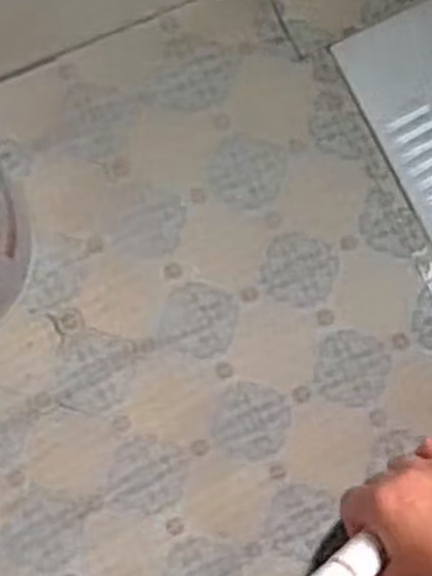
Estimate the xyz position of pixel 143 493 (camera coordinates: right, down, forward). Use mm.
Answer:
(-92, 267, 1144)

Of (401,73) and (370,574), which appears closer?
(370,574)

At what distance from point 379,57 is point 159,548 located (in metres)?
0.709

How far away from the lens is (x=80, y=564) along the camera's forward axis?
1.135 meters

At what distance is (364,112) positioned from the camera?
1188mm

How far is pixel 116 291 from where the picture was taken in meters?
1.171

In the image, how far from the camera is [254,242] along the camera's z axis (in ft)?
3.827

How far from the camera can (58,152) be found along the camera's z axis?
120.3cm

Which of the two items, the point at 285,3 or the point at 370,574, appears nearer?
the point at 370,574

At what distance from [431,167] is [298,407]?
39.0cm

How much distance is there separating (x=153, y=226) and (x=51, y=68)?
24.3cm

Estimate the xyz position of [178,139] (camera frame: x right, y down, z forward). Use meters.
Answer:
(-0.047, -0.193, 1.185)

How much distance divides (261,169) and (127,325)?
26.9cm

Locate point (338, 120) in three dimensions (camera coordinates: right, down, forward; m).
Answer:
(0.165, -0.223, 1.180)

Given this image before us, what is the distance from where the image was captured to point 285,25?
3.882 ft

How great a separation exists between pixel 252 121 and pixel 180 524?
1.759 ft

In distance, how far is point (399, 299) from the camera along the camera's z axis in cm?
115.7

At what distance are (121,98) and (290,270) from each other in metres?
0.317

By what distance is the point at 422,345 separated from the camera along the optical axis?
1.146m

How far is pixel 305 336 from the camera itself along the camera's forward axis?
114.9cm
